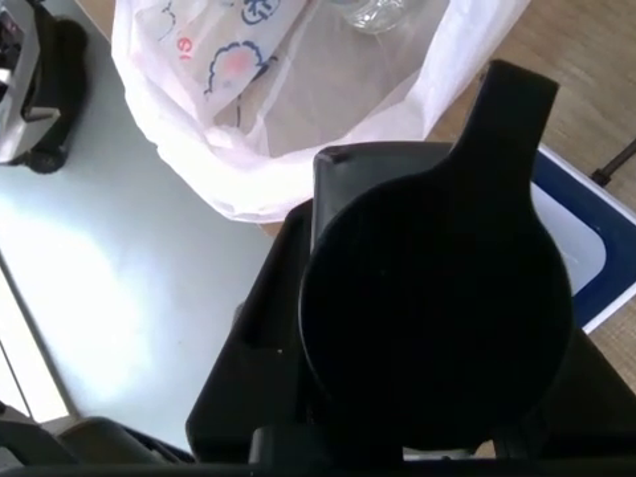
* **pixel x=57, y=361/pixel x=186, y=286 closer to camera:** pixel x=186, y=286
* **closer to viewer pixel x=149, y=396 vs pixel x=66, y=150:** pixel x=149, y=396
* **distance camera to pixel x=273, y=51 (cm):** 36
